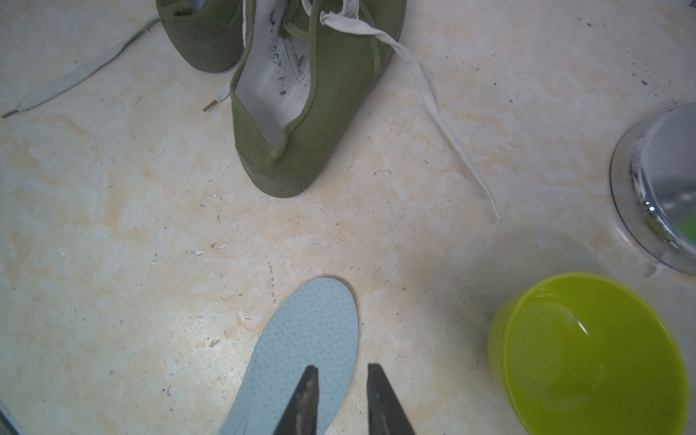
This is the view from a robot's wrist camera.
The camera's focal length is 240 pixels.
<question>Camera view: the grey-blue insole at pixel (x=310, y=331) left or right of the gripper?</question>
<answer>For the grey-blue insole at pixel (x=310, y=331), it's left.</answer>
<question>What is the forward (approach-axis) distance from the jaw tips to the grey-blue insole at pixel (x=310, y=331)?</question>
<answer>0.085 metres ahead.</answer>
<question>What lateral offset do the fingertips have to make up to be aligned with the lime bowl at pixel (x=585, y=358)?</question>
<answer>About 0.187 metres right, I think.</answer>
<question>Please estimate how far the lime bowl at pixel (x=585, y=358) lies ahead of the gripper tips along its pointing axis.</question>
<answer>Approx. 0.067 metres.</answer>
